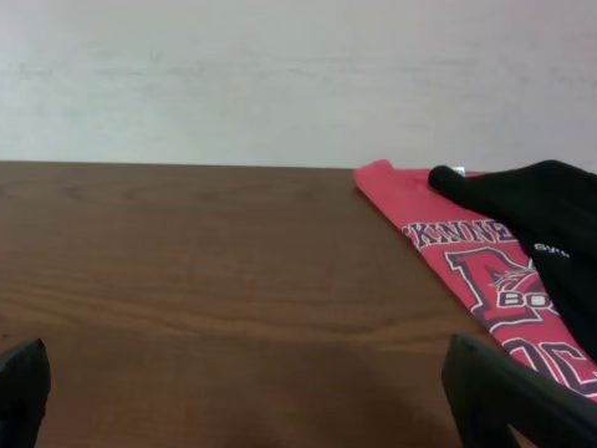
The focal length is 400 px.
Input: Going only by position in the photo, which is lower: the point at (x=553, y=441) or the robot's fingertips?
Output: The point at (x=553, y=441) is lower in the photo.
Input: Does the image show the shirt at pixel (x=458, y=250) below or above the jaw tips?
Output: In the image, the shirt at pixel (x=458, y=250) is above the jaw tips.
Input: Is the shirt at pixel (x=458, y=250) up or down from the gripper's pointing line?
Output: Move down.
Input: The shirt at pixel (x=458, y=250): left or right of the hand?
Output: My answer: right.
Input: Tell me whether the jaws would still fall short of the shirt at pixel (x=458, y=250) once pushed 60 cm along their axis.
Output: No
